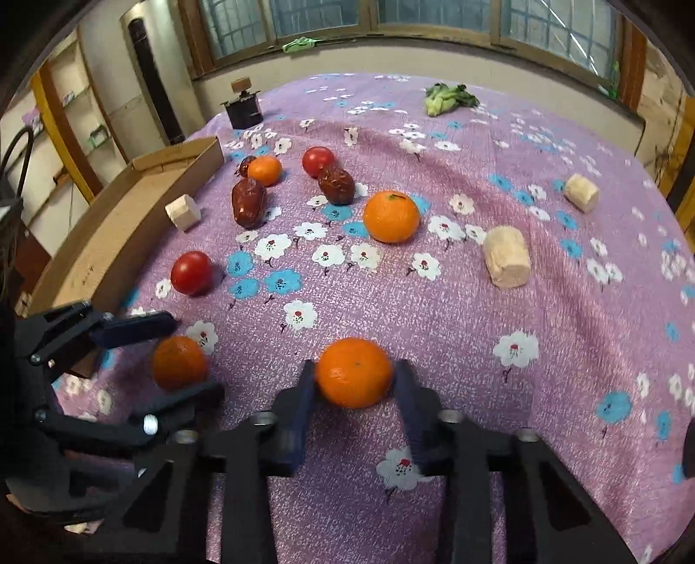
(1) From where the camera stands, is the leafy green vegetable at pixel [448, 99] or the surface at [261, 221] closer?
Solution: surface at [261, 221]
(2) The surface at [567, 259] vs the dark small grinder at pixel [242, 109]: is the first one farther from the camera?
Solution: no
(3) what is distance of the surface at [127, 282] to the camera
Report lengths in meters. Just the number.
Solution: 0.176
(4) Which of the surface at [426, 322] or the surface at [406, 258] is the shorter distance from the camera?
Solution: surface at [426, 322]
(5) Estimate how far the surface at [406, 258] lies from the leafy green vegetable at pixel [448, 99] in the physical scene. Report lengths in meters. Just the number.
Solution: 0.336
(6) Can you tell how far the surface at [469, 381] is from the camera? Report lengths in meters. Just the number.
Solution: 0.121
